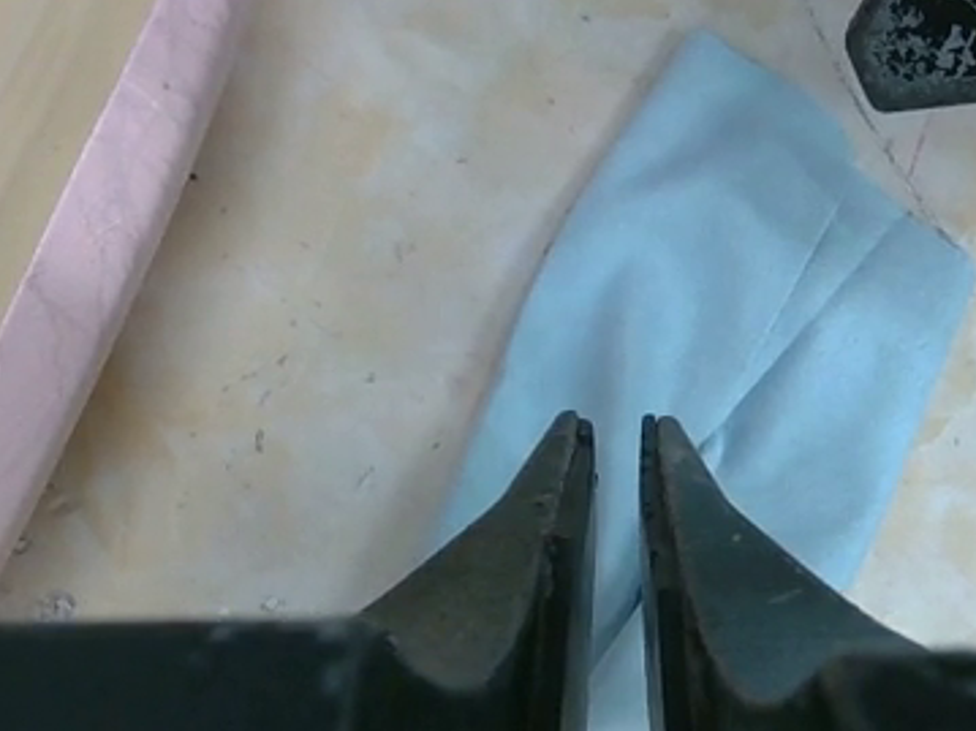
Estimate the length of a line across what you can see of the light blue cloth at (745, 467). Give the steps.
True span ≈ 7.0 cm
Edges: (507, 353), (875, 529)
Apparent span = √((875 − 507)² + (529 − 353)²) = 408 px
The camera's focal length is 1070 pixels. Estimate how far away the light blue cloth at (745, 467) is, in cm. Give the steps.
Distance from the camera = focal length × true span ÷ apparent span = 1070 × 7.0 ÷ 408 = 18.4 cm
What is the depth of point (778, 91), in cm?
18.7
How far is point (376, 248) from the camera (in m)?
0.188
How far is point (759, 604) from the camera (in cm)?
8.4
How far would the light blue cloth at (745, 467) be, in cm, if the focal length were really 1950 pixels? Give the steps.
Distance from the camera = focal length × true span ÷ apparent span = 1950 × 7.0 ÷ 408 = 33.5 cm
